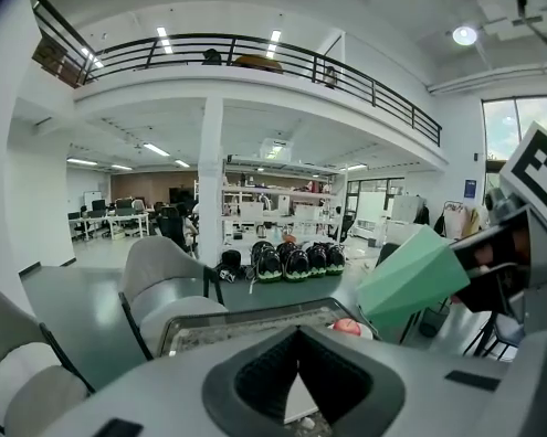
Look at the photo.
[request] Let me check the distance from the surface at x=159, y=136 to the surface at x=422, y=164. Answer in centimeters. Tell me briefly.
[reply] The Euclidean distance from the surface at x=159, y=136 to the surface at x=422, y=164 measures 671.8 centimeters.
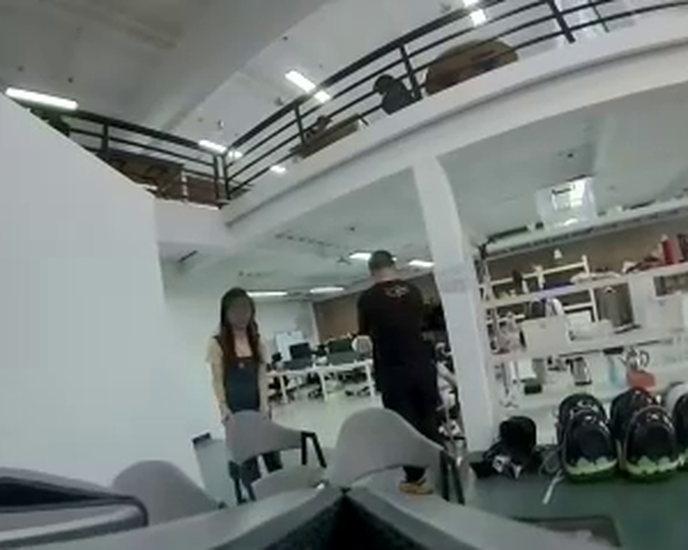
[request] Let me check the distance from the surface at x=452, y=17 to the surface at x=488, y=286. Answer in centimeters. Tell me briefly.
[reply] The Euclidean distance from the surface at x=452, y=17 to the surface at x=488, y=286 measures 242.9 centimeters.
